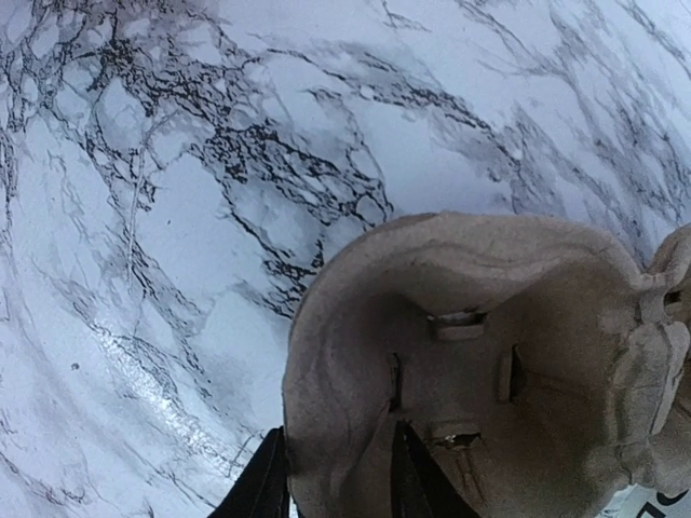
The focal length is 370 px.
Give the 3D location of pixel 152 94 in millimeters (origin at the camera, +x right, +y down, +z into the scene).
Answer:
(-80, -71, 139)

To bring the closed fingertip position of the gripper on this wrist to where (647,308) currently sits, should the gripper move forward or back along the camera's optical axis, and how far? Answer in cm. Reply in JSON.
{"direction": "back", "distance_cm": 1.7}

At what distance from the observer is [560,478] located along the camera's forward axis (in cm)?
8.5

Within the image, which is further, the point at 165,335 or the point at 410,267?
the point at 165,335

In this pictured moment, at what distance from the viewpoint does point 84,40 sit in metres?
0.141

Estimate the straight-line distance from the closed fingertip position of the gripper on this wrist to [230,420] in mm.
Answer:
61

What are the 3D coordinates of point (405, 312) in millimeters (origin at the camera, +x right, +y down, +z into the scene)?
(22, 18, 120)

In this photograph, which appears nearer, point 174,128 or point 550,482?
point 550,482

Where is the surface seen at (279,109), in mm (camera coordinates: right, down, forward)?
(-23, -58, 138)

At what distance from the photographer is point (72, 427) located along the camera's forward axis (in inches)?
5.31

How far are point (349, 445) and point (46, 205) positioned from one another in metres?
0.166

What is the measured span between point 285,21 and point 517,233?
5.16 inches

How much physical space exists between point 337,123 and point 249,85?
4.0 cm

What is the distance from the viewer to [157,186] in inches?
5.42

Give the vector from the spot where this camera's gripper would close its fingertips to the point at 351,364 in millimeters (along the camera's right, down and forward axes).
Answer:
(3, -24, 1)

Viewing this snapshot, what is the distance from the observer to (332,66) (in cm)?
13.9

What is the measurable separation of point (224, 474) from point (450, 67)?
19.6 cm

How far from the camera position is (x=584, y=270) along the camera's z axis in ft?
0.282

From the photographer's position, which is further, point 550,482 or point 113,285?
point 113,285

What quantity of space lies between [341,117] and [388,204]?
0.039m

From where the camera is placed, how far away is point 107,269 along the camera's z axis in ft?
0.449

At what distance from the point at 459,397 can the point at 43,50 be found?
10.55 inches

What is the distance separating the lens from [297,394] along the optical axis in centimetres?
8.2

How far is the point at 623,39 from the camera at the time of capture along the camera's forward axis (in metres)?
0.139

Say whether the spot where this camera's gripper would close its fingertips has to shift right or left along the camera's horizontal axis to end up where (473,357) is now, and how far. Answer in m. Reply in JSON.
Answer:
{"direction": "right", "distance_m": 0.049}
